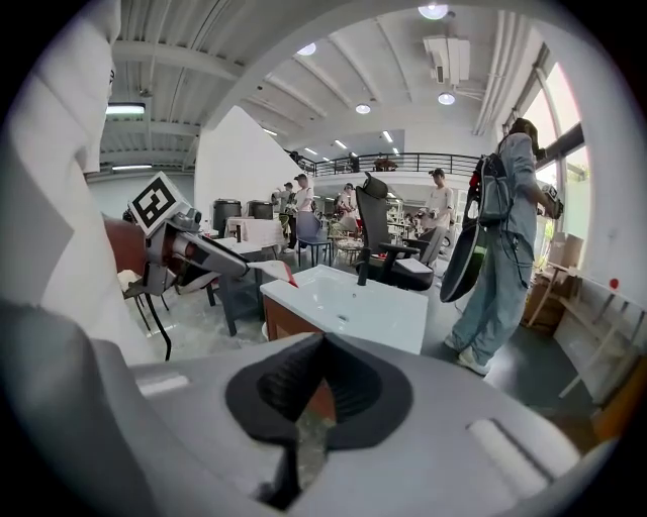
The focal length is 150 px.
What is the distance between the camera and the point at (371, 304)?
0.56 meters
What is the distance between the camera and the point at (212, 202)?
2.76 meters
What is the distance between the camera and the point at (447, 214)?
1.71 meters
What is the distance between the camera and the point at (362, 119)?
5.07 meters
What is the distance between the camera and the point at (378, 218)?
1.22 meters
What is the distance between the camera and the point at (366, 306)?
0.55 meters
